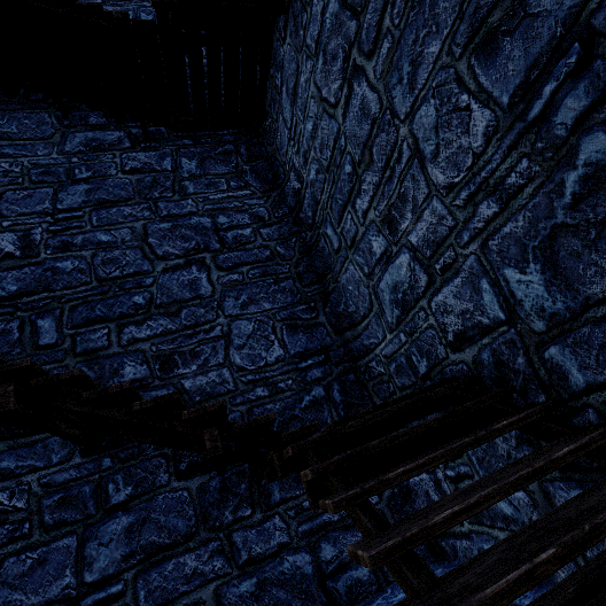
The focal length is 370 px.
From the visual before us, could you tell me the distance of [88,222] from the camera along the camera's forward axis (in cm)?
597

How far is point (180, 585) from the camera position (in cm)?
409

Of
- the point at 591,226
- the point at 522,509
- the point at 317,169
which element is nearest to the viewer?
the point at 591,226

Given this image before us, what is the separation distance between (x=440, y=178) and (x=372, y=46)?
1.58 metres

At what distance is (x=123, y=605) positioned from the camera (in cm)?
396

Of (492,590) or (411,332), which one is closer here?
(492,590)

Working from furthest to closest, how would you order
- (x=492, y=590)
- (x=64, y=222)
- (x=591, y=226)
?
(x=64, y=222) > (x=591, y=226) > (x=492, y=590)

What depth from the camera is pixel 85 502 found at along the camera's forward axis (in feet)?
14.1

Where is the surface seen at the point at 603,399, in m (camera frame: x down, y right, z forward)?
(0.58, 1.82, 2.16)

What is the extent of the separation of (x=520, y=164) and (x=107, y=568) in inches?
210

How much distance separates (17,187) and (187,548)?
5916 mm

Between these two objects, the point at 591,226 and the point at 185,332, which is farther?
the point at 185,332

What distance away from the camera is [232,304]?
18.7 ft

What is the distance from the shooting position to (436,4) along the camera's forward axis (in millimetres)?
2602

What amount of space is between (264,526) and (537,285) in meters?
3.96

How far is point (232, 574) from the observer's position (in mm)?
4192

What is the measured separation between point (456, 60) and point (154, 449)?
5.04m

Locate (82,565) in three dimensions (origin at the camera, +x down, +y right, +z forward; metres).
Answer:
(2.71, -2.28, 4.05)

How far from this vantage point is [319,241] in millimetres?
5912

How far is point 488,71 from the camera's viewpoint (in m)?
2.34

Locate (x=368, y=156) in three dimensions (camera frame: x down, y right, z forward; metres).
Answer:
(-1.62, 0.73, 3.96)

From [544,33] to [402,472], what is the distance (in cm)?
260

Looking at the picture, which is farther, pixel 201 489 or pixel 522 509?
pixel 201 489
